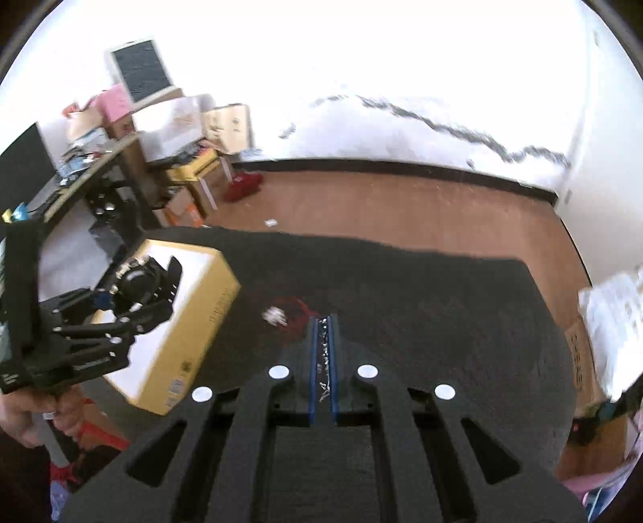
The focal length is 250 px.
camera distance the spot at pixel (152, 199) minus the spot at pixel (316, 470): 1.037 metres
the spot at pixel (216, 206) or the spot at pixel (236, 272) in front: the spot at pixel (236, 272)
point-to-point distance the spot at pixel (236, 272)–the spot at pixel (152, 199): 1.284 metres
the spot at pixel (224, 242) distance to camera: 0.599 metres
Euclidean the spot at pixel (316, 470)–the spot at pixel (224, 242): 0.545 metres
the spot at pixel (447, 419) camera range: 0.054 metres
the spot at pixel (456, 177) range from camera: 1.375 metres
